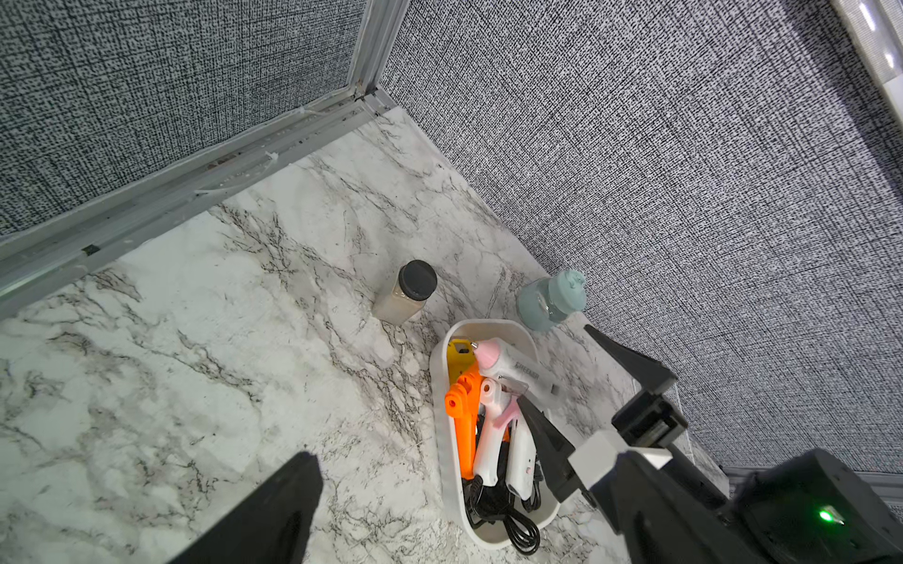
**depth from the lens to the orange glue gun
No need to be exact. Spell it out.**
thirty-four centimetres

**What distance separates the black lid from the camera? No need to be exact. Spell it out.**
thirty-five centimetres

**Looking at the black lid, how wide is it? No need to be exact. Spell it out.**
four centimetres

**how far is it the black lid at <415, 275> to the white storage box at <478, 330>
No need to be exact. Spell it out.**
fourteen centimetres

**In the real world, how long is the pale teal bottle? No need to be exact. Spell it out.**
eleven centimetres

